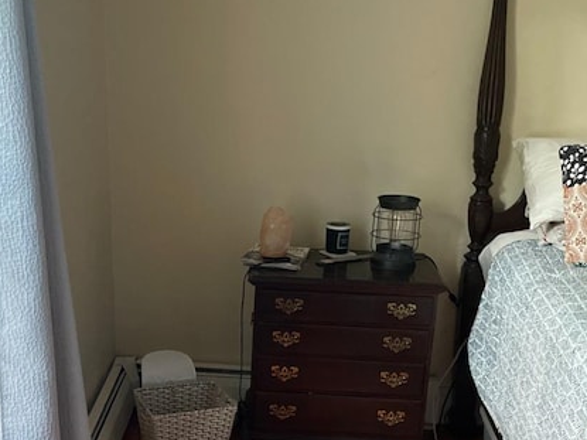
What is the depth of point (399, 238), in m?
2.861
